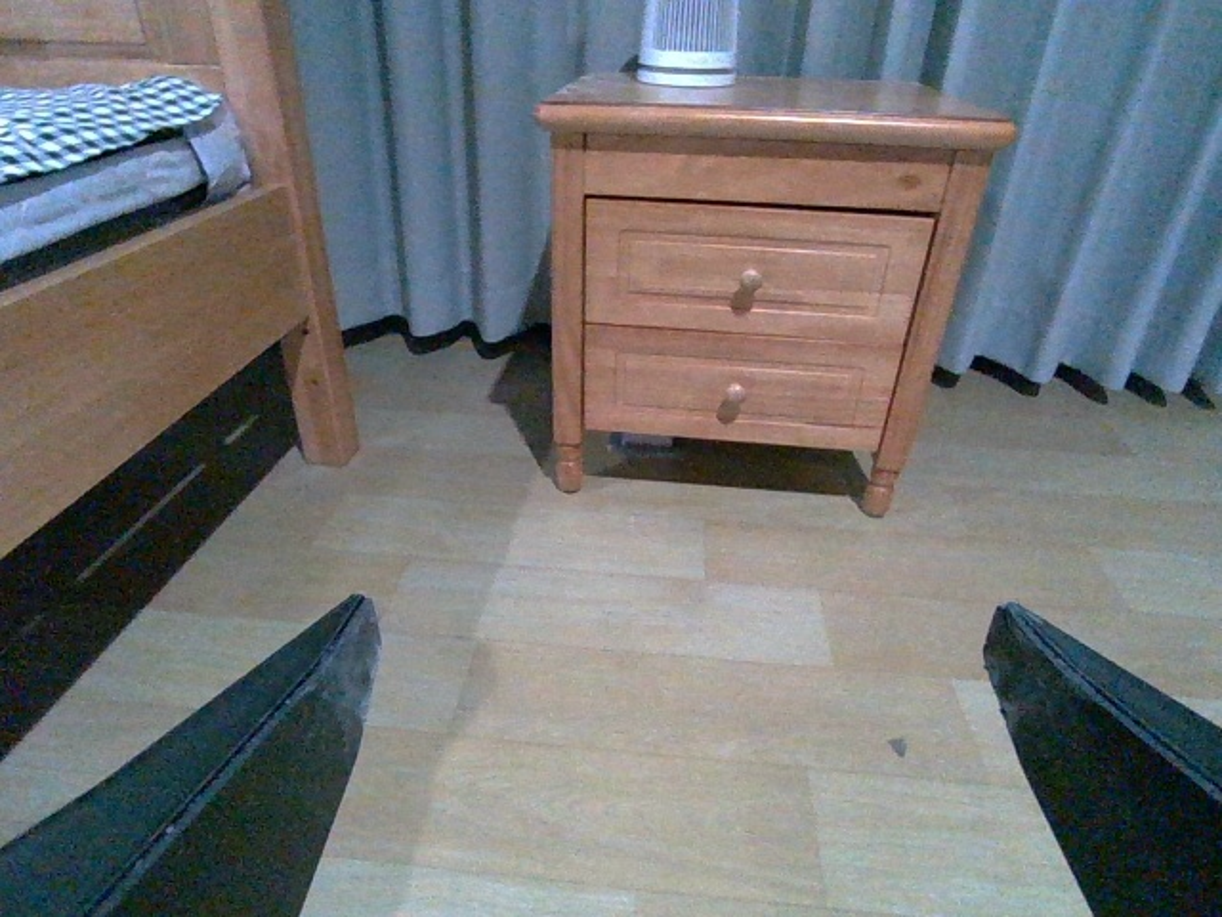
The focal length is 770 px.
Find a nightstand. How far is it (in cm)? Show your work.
Pixel: (760, 234)
Edges: (552, 280), (951, 303)
Size in the image = sqrt((951 - 552)**2 + (303 - 280)**2) = 400 px
Real size ~ 43.7 cm
Distance from the camera = focal length * real size / size in the image = 770 * 43.7 / 400 = 84.1 cm
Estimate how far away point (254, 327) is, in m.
0.789
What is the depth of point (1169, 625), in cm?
82.9
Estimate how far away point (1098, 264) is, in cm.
118.2
